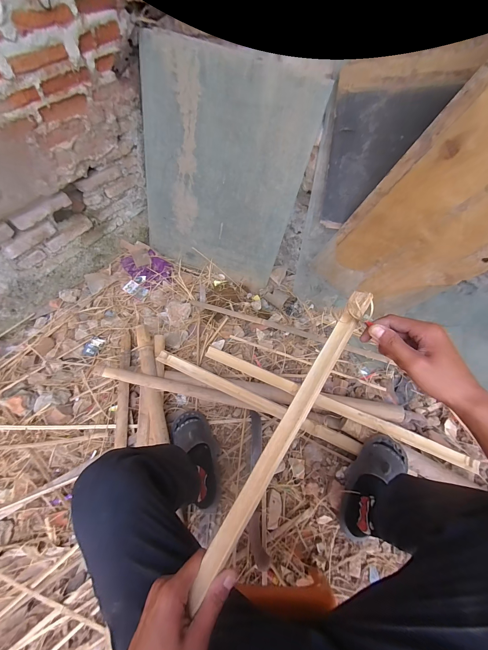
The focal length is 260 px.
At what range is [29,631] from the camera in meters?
0.610

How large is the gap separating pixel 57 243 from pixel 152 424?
856 mm

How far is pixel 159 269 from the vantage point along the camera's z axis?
4.179ft

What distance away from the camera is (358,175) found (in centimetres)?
78.1

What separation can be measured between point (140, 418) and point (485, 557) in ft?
2.762

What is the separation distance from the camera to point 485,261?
723mm

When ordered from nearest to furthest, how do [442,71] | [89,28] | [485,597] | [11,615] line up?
[485,597], [442,71], [11,615], [89,28]

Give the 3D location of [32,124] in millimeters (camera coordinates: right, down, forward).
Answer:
(-684, -648, 838)

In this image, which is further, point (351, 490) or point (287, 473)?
point (287, 473)

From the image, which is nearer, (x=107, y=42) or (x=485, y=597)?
(x=485, y=597)

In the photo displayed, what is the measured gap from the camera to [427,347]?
0.316 metres

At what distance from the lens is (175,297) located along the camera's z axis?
1163mm

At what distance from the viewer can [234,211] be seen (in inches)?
40.33

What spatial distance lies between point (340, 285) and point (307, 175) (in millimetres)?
422

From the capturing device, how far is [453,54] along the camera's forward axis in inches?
21.20

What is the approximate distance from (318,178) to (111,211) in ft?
3.020

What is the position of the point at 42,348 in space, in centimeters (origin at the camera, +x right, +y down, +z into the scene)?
(-81.8, 9.6, 105.5)

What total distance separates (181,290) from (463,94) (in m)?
1.017

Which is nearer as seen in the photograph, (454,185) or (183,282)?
(454,185)

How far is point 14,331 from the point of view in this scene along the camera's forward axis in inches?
43.19

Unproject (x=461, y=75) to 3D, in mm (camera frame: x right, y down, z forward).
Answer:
(455, -521, 542)

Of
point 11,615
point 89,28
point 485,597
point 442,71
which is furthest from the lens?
point 89,28

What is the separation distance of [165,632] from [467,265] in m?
1.000
